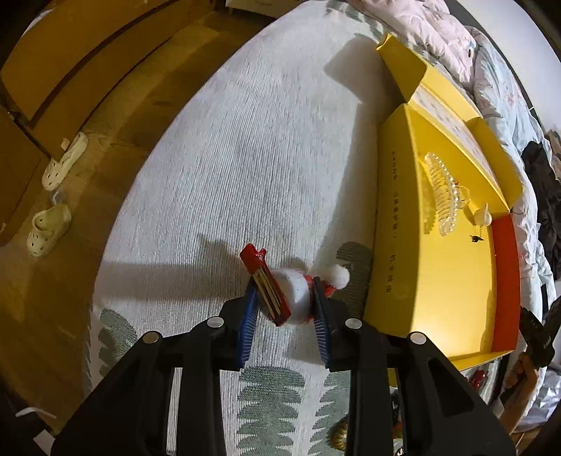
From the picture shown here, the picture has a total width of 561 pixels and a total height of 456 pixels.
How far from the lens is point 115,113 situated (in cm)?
54.3

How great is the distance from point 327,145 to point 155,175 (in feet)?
0.490

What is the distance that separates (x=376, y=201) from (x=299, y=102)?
12.1cm

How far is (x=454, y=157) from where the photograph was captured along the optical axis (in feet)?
0.691

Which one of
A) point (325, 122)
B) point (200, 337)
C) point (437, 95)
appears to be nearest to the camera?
point (200, 337)

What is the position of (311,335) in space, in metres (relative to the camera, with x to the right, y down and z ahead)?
(0.021, 0.074, 0.138)

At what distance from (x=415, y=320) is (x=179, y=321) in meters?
0.150

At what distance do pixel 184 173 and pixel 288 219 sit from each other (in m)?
0.088

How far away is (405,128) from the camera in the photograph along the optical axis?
0.166 metres

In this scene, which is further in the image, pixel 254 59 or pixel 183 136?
pixel 254 59

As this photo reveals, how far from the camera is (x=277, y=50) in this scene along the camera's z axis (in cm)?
21.9

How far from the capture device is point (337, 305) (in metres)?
0.091

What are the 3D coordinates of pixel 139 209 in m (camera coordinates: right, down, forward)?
(-0.114, -0.016, 0.146)

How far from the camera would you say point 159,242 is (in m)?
0.138

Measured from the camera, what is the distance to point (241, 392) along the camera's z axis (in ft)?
0.386

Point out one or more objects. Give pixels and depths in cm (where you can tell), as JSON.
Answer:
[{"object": "small white charm", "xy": [483, 214]}, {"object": "box", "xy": [445, 298], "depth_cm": 18.1}, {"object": "hair clip", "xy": [281, 287], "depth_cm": 10.5}, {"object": "ribbed white bedspread", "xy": [245, 158], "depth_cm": 16.3}]

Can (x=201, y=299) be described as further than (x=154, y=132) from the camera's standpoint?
No

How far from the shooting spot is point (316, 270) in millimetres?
150
